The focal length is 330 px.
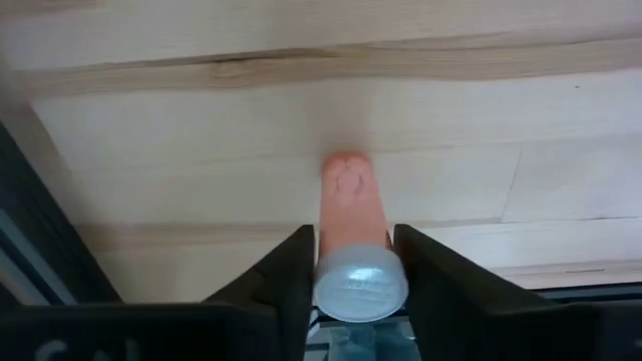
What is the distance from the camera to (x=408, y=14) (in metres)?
0.11

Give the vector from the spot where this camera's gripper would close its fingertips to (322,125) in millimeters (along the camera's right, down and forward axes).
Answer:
(-11, -42, 19)

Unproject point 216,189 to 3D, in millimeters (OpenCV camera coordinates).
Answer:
(-48, 2, 145)

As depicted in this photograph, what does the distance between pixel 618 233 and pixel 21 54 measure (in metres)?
0.27

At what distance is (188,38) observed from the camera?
0.358 ft

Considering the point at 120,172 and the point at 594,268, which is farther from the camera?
the point at 594,268

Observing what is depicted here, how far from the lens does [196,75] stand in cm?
11.6

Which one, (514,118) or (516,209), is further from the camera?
(516,209)

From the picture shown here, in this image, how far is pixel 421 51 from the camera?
11.4cm

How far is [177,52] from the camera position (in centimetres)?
11.2

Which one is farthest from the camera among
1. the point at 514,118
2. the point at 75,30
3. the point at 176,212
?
the point at 176,212

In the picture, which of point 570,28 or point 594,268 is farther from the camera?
point 594,268

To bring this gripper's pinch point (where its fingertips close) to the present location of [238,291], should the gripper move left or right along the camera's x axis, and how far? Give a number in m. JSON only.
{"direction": "left", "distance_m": 0.027}

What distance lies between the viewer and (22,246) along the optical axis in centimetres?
13.5

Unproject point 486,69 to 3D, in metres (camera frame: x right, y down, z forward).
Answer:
(0.059, -0.042, 0.118)

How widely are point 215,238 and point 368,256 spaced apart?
0.10 metres

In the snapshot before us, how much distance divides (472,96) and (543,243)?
9.9 cm

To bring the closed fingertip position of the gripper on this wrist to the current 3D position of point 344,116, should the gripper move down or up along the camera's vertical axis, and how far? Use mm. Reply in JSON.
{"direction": "up", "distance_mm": 45}

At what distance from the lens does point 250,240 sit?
16.3cm

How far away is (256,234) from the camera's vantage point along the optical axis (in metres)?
0.16

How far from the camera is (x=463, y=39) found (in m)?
0.11

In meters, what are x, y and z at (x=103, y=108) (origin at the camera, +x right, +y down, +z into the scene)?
(-0.084, -0.029, 0.122)

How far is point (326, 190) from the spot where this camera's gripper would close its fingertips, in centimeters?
2.2

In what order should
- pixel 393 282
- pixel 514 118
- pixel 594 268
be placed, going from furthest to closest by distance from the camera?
pixel 594 268 > pixel 514 118 > pixel 393 282

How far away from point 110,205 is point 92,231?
22 mm

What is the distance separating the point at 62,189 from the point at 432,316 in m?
0.16

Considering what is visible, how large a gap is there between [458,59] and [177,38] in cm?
9.8
